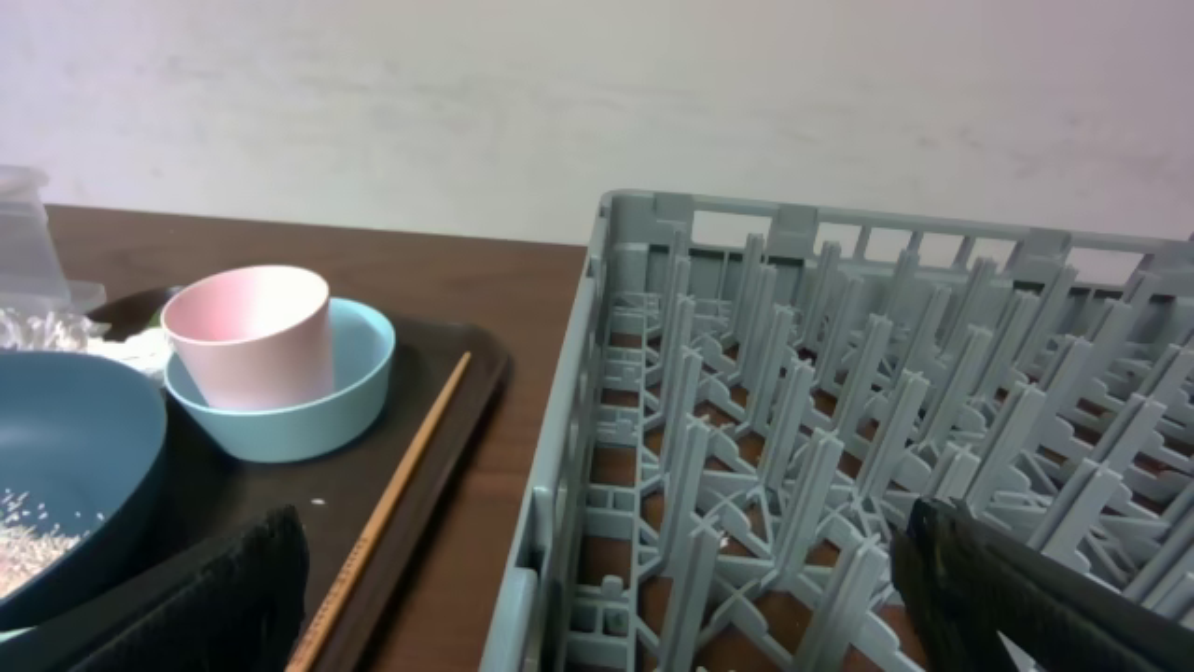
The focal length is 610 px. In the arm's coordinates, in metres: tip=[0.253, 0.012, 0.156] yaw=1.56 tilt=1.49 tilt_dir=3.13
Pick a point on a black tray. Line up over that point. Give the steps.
Black tray: at (221, 488)
Spot straight below the gripper: below the image
Error right in the image ≈ -0.188 m
Error up in the image ≈ 0.164 m
Image right, in the arm's axes = (cos(yaw), sin(yaw)) = (cos(1.56), sin(1.56)) = (0.011, 1.000)
Image up, in the arm's axes = (-sin(yaw), cos(yaw)) = (-1.000, 0.011)
Move = error right × image right + error up × image up = -0.188 × (0.011, 1.000) + 0.164 × (-1.000, 0.011) = (-0.166, -0.186) m
New position = tip + move = (0.253, 0.012) + (-0.166, -0.186) = (0.087, -0.174) m
Length of the move = √((-0.166)² + (-0.186)²) = 0.249 m
Lined up to begin with (within 0.02 m)? 0.249 ≥ 0.02, so no
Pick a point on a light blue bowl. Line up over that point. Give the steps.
Light blue bowl: at (284, 435)
Spot straight below the gripper: below the image
Error right in the image ≈ -0.155 m
Error up in the image ≈ 0.176 m
Image right, in the arm's axes = (cos(yaw), sin(yaw)) = (cos(1.56), sin(1.56)) = (0.011, 1.000)
Image up, in the arm's axes = (-sin(yaw), cos(yaw)) = (-1.000, 0.011)
Move = error right × image right + error up × image up = -0.155 × (0.011, 1.000) + 0.176 × (-1.000, 0.011) = (-0.178, -0.153) m
New position = tip + move = (0.253, 0.012) + (-0.178, -0.153) = (0.075, -0.141) m
Length of the move = √((-0.178)² + (-0.153)²) = 0.235 m
Lined up to begin with (within 0.02 m)? 0.235 ≥ 0.02, so no
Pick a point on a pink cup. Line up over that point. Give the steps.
Pink cup: at (234, 346)
Spot straight below the gripper: below the image
Error right in the image ≈ -0.162 m
Error up in the image ≈ 0.168 m
Image right, in the arm's axes = (cos(yaw), sin(yaw)) = (cos(1.56), sin(1.56)) = (0.011, 1.000)
Image up, in the arm's axes = (-sin(yaw), cos(yaw)) = (-1.000, 0.011)
Move = error right × image right + error up × image up = -0.162 × (0.011, 1.000) + 0.168 × (-1.000, 0.011) = (-0.170, -0.160) m
New position = tip + move = (0.253, 0.012) + (-0.170, -0.160) = (0.083, -0.148) m
Length of the move = √((-0.170)² + (-0.160)²) = 0.233 m
Lined up to begin with (within 0.02 m)? 0.233 ≥ 0.02, so no
